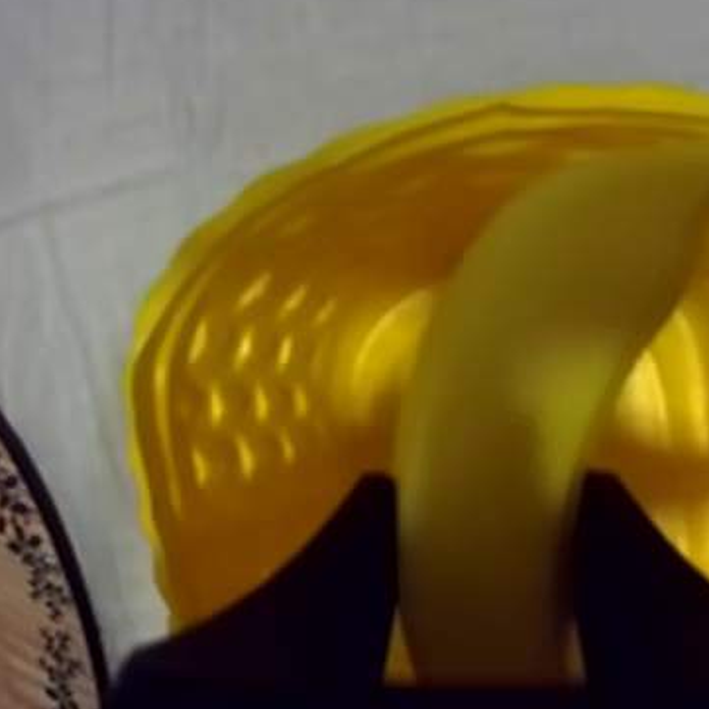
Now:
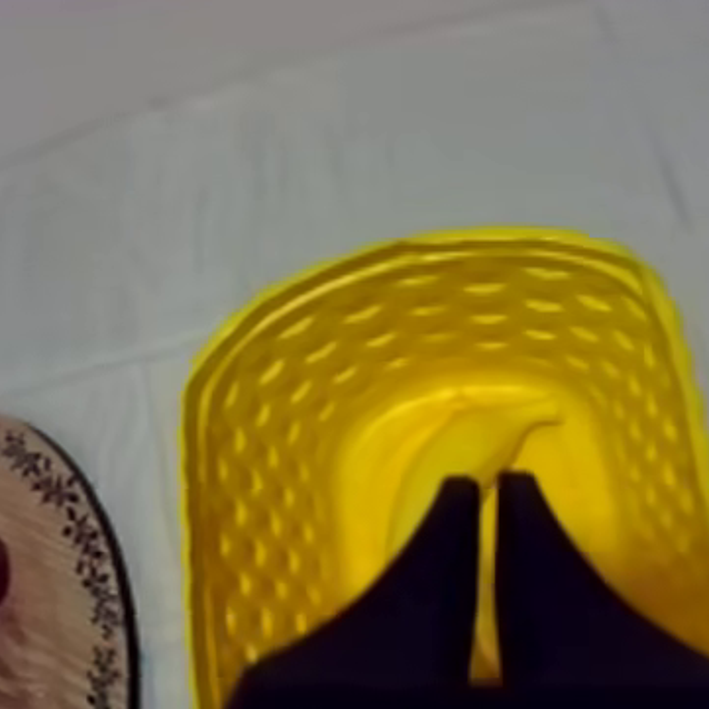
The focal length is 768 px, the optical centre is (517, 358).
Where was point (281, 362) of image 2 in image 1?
[269, 272]
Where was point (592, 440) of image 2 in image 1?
[692, 341]
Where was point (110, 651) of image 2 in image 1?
[63, 635]
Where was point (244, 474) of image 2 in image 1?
[229, 452]
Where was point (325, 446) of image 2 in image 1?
[323, 353]
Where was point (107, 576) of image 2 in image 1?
[38, 539]
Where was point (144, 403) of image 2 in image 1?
[50, 279]
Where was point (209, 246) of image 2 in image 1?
[123, 39]
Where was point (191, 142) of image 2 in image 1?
out of view
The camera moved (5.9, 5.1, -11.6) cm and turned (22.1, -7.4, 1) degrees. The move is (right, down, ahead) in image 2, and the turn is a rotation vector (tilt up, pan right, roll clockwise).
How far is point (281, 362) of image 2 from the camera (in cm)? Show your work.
Same point in image 1: (269, 272)
Lens distortion: too large to triangulate
Estimated depth ≈ 30.5 cm
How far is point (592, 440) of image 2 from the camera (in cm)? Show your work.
Same point in image 1: (692, 341)
Lens distortion: small
Corrected for the turn = (692, 341) rotated by (-22.1, 7.4, -1) degrees = (820, 652)
Shift in x = 820 − 592 = 228 px
Pixels from centre = 820 − 517 = 303 px
Depth = (focal length × move right − pixels from centre × move ahead) ÷ shift = (768 × 5.9 − 303 × (-11.6)) ÷ 228 = (4531.2 − (-3514.8)) ÷ 228 = 8046 ÷ 228 = 35.3 cm
